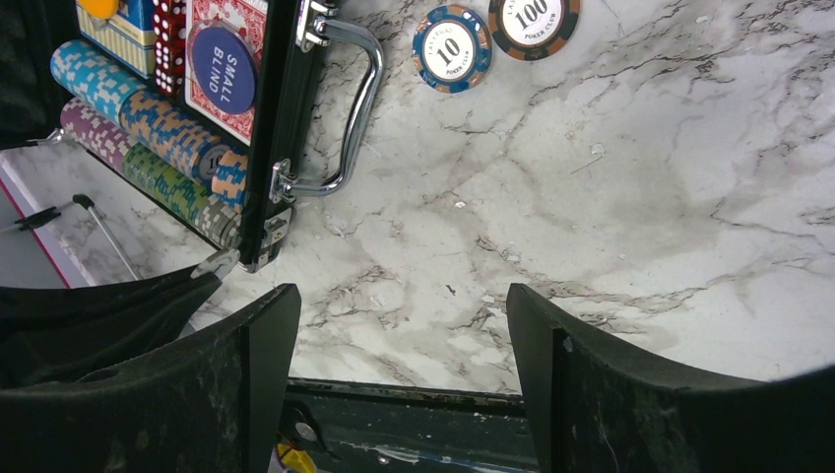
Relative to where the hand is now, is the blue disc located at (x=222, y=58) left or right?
To grasp the blue disc located at (x=222, y=58), the jaws have to slide left.

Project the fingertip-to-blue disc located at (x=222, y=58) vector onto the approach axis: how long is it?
In the pointing direction, the distance still to close between the jaws and the blue disc located at (x=222, y=58) is 15.1 centimetres.

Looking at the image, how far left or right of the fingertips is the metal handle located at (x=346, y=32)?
Measured left/right from the fingertips, the metal handle located at (x=346, y=32) sits 3.1 centimetres to the left.

